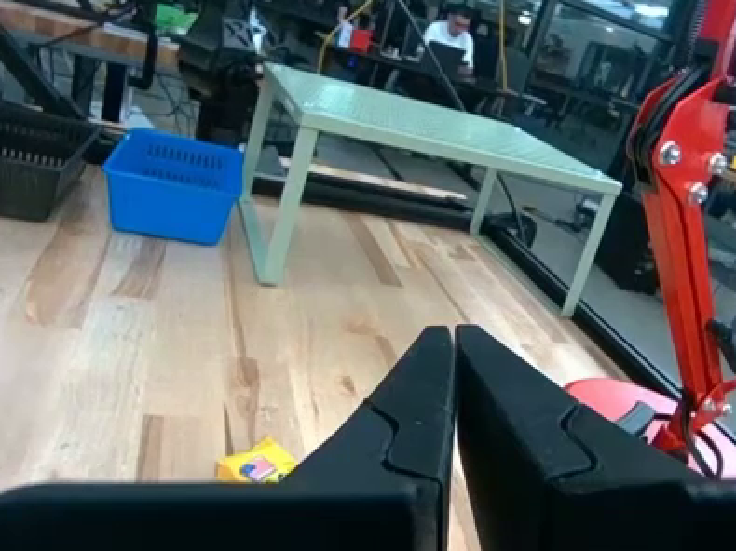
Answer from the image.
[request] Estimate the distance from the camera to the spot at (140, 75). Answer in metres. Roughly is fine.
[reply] About 1.6 m
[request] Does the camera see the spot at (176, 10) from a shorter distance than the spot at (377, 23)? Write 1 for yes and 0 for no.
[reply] 1
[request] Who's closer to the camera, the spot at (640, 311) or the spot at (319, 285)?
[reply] The spot at (319, 285)
